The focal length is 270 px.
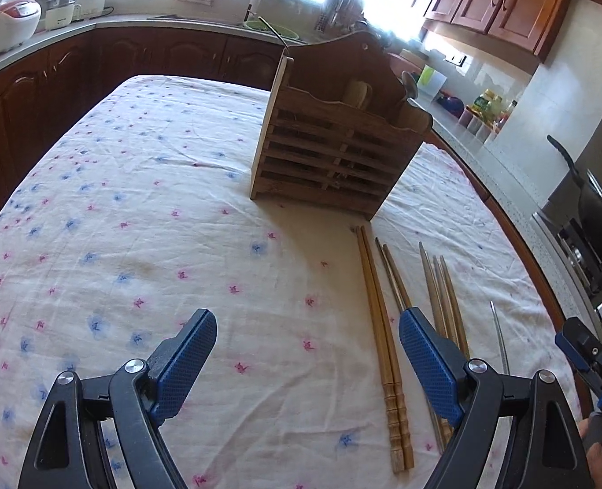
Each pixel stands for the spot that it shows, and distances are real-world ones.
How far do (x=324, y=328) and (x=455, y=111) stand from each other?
1.442 meters

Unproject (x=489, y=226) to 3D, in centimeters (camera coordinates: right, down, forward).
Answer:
(37.2, -3.3, 44.2)

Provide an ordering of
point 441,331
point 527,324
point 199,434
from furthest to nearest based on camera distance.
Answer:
1. point 527,324
2. point 441,331
3. point 199,434

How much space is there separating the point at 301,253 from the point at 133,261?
0.141m

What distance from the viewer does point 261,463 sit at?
118mm

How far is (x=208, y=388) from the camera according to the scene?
140 millimetres

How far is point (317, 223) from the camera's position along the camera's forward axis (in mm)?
271

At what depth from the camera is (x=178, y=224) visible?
0.212 meters

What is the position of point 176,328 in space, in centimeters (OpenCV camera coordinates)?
(-8.0, 5.5, 15.7)

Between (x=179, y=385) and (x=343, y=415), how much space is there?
124 millimetres

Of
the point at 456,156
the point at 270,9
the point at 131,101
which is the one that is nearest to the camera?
the point at 131,101

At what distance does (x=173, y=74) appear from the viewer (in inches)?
39.49

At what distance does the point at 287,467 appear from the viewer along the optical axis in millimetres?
121

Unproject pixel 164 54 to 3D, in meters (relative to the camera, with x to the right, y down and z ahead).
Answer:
(-0.641, -0.875, 0.916)

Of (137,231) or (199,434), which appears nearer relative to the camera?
(199,434)

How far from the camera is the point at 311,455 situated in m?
0.130

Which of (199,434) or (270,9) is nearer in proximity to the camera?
(199,434)

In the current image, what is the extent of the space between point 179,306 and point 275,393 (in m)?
0.084

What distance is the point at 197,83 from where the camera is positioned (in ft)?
1.386

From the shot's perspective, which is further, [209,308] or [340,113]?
[340,113]

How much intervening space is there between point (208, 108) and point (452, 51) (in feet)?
5.803

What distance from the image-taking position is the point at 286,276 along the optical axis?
0.711 ft

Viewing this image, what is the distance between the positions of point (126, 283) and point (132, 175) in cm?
12.6
